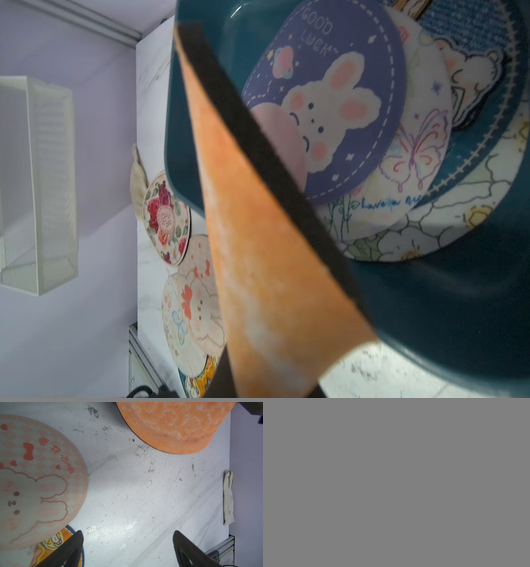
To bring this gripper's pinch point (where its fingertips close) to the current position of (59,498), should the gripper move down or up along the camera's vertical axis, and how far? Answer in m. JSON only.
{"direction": "up", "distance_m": 0.026}

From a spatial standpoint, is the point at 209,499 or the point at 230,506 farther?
the point at 230,506

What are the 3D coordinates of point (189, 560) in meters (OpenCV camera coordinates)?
(0.049, 0.059, 0.075)

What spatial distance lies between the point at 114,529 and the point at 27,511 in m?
0.148

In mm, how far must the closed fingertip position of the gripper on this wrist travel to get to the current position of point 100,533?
122

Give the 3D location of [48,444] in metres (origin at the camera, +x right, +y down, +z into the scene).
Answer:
(-0.135, -0.060, 0.152)

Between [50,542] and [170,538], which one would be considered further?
[170,538]

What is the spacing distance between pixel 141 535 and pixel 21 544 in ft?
0.718

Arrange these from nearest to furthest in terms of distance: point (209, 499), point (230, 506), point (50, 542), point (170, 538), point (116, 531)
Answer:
point (50, 542) < point (116, 531) < point (170, 538) < point (209, 499) < point (230, 506)

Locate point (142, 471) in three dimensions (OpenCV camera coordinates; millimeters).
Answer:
(33, -29, 239)

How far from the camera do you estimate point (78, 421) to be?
0.567ft

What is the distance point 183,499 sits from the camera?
0.315m

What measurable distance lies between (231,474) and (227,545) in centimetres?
35.2

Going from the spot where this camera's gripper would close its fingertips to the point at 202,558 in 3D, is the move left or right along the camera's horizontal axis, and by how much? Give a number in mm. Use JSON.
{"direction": "right", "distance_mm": 49}

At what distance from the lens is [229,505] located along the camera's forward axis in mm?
480

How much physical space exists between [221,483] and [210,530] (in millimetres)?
219

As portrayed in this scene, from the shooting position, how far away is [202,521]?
37.0 centimetres

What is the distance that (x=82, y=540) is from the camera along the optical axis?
0.092 metres

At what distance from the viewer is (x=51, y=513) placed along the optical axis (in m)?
0.153

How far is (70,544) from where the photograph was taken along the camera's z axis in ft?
0.240

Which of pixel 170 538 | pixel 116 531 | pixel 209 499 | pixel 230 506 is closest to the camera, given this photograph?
pixel 116 531

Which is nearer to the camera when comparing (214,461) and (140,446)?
(140,446)

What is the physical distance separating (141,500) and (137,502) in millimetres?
14

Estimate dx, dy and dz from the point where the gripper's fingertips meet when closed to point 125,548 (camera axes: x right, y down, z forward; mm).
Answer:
(-10, 93, 121)

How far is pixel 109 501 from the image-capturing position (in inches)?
7.81

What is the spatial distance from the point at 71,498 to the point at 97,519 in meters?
0.063

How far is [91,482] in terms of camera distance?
0.183 metres
